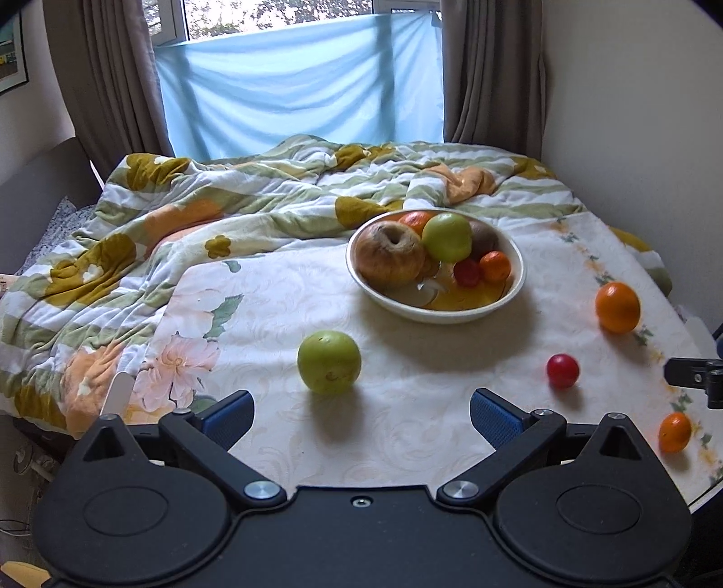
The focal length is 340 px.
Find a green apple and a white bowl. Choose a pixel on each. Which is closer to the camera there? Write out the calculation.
Green apple: pixel (328, 361), depth ≈ 24.9 cm
White bowl: pixel (514, 290), depth ≈ 29.6 cm
Compare the depths: 24.9 < 29.6
Answer: green apple
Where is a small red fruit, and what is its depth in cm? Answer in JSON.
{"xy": [562, 371], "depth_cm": 24.7}
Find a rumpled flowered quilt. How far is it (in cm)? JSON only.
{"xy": [203, 198], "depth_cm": 80.9}
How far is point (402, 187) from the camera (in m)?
0.889
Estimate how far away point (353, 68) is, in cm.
116.7
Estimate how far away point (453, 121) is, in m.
1.257
